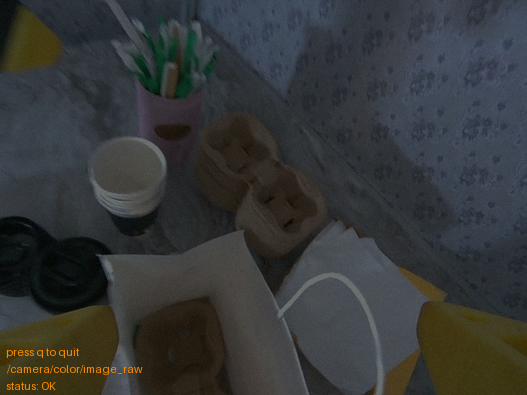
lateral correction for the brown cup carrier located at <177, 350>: left
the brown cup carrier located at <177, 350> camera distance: 42.3 centimetres
